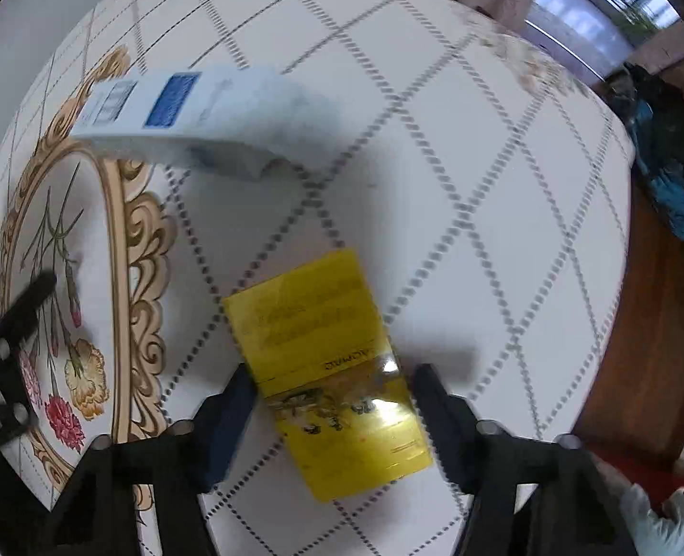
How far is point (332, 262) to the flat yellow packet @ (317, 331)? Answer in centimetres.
2.5 centimetres.
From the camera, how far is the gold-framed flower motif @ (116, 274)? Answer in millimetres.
116 millimetres.
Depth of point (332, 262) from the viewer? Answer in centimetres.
10.5 centimetres.
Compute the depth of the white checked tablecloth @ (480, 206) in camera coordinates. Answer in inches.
4.7 inches.
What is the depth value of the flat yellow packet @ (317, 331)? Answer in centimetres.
10.3 centimetres.
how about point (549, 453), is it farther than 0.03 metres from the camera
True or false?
True.
